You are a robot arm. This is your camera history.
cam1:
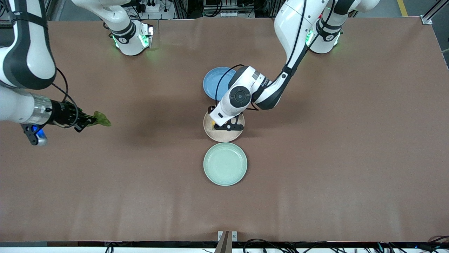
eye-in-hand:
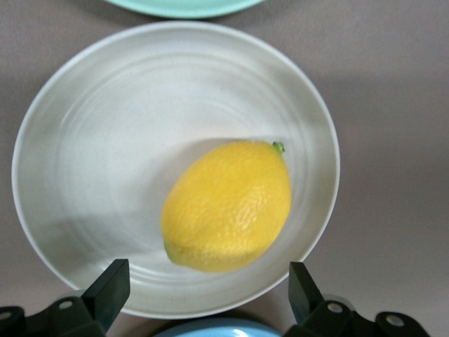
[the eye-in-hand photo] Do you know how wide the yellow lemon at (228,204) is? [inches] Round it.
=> 3
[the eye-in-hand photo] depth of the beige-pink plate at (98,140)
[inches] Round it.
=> 6
